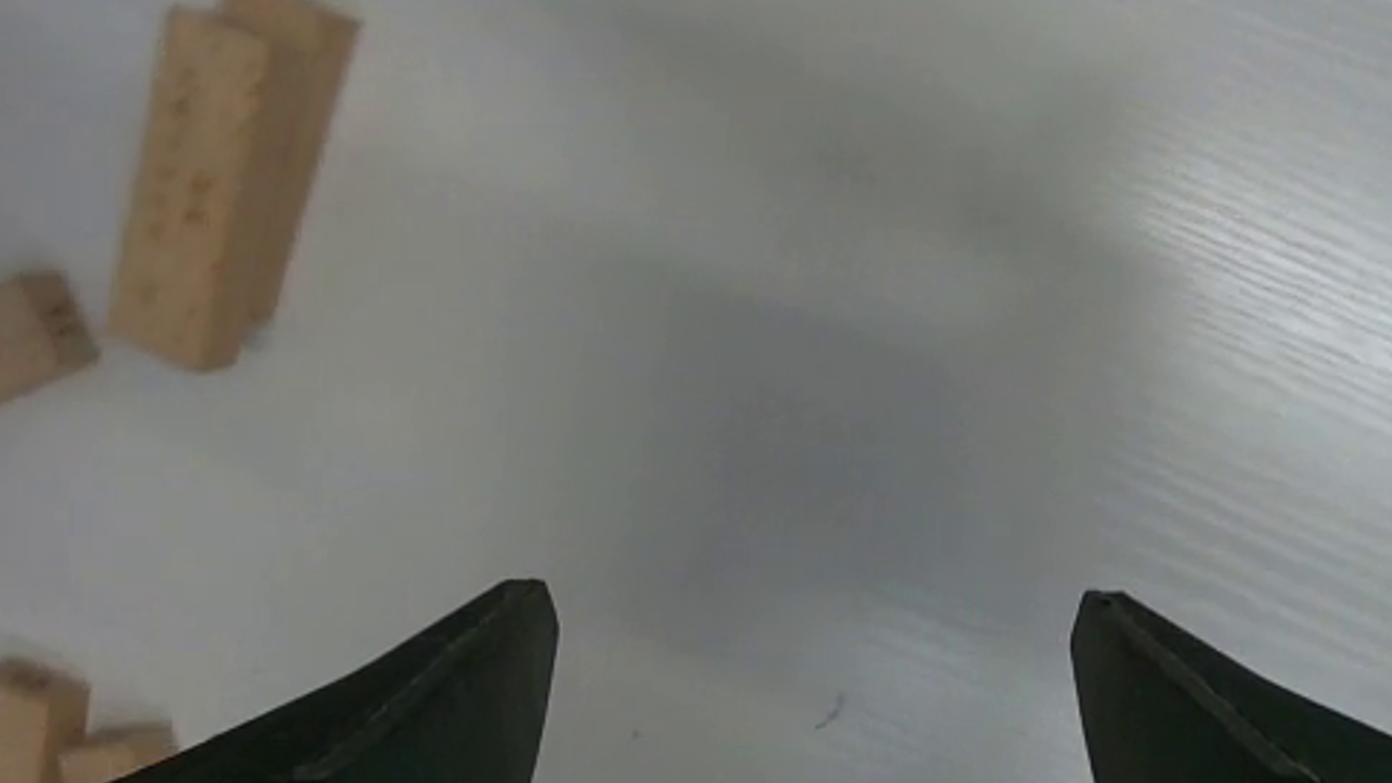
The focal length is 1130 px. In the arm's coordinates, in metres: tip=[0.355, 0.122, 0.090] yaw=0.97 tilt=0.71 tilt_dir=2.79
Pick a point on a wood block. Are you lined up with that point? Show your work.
Wood block: at (15, 337)
Spot straight below the gripper: (904, 474)
Offset right in the picture ~ -0.217 m
Offset up in the picture ~ 0.028 m
Picture right, in the arm's axes = (cos(yaw), sin(yaw)) = (cos(0.97), sin(0.97)) = (0.565, 0.825)
Picture up, in the arm's axes = (-sin(yaw), cos(yaw)) = (-0.825, 0.565)
Move = offset right * picture right + offset up * picture up = -0.217 * (0.565, 0.825) + 0.028 * (-0.825, 0.565) = (-0.146, -0.163) m
Target = tip + move = (0.355, 0.122) + (-0.146, -0.163) = (0.209, -0.041) m
Distance to move = sqrt((-0.146)**2 + (-0.163)**2) = 0.219 m
Lined up (within 0.02 m)? 0.219 >= 0.02, so no
